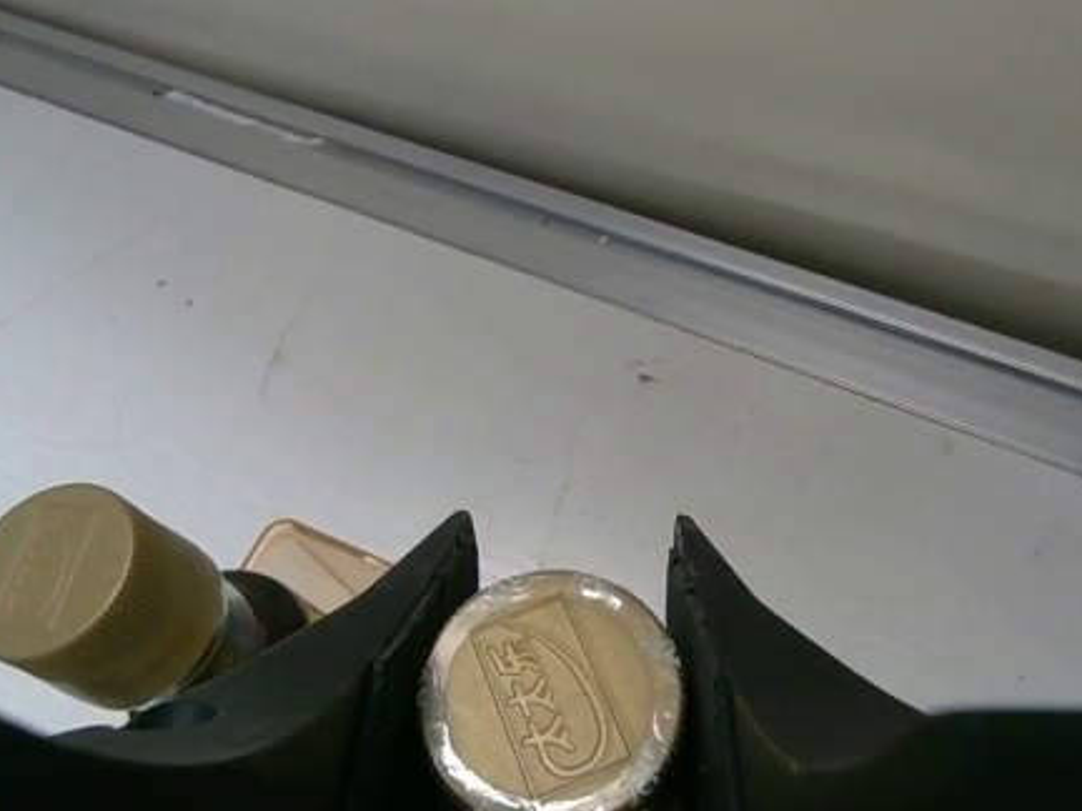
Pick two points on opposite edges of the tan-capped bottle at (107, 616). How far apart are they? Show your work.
Physical size ≈ 2.7 cm
Endpoints: (61, 688), (166, 526)
Apparent size = sqrt((166 - 61)^2 + (688 - 526)^2) = 193 px
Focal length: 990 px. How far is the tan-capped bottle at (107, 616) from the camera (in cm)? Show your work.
Distance from the camera = focal length * physical size / apparent size = 990 * 2.7 / 193 = 13.8 cm
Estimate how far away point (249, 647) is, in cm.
16.8
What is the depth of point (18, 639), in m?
0.136
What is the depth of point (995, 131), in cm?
27.2
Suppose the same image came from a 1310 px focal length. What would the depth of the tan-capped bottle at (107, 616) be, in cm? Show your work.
Distance from the camera = focal length * physical size / apparent size = 1310 * 2.7 / 193 = 18.3 cm
